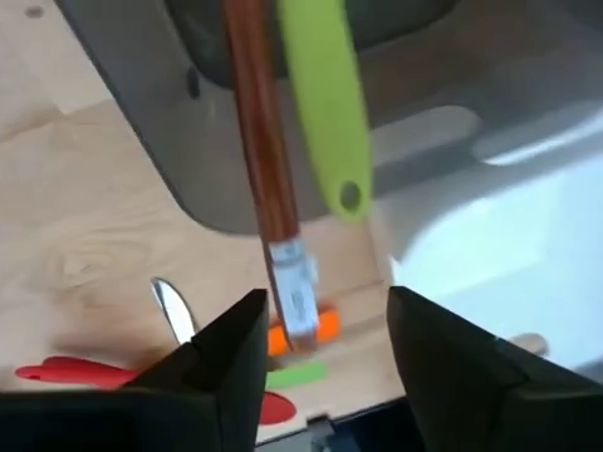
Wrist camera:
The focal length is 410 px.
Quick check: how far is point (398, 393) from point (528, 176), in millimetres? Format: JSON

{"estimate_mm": 424}

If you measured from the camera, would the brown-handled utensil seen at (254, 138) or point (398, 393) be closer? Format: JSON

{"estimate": "brown-handled utensil seen at (254, 138)"}

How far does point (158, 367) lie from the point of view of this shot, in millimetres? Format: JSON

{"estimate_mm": 64}

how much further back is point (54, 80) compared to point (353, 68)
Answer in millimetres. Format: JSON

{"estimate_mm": 59}

